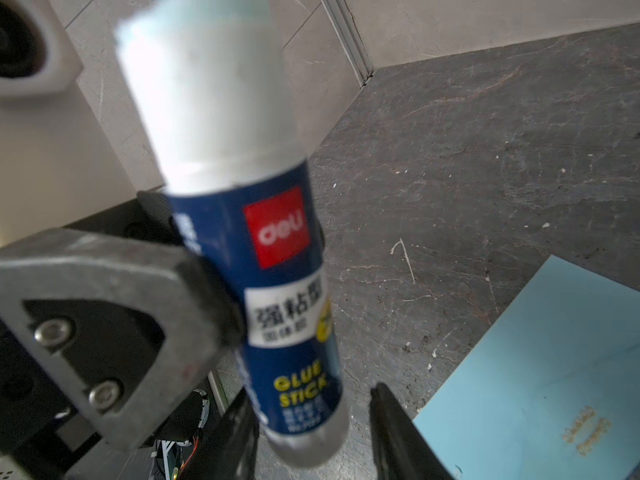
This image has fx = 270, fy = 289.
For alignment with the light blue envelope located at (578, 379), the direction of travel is right.
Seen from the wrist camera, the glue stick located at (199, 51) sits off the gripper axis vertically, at 92 mm up.
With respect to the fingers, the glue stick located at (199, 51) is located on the left.
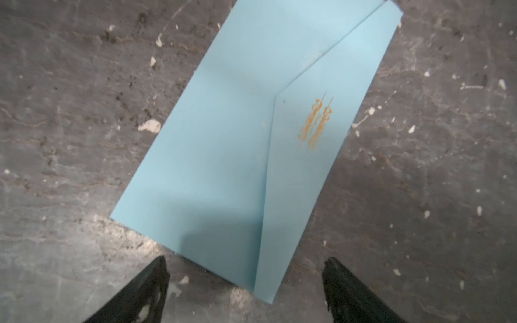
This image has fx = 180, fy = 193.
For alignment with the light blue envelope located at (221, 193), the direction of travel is left.
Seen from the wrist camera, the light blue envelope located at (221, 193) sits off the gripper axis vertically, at 19 mm up.
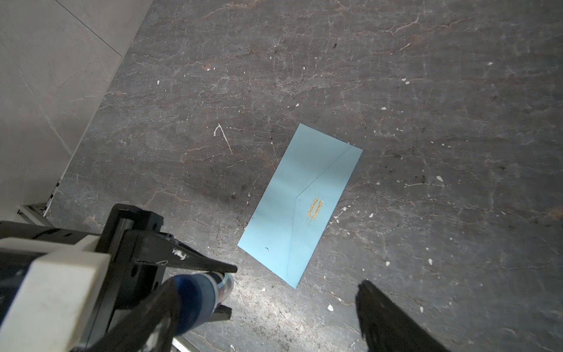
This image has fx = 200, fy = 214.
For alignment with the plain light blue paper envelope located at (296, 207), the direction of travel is right.
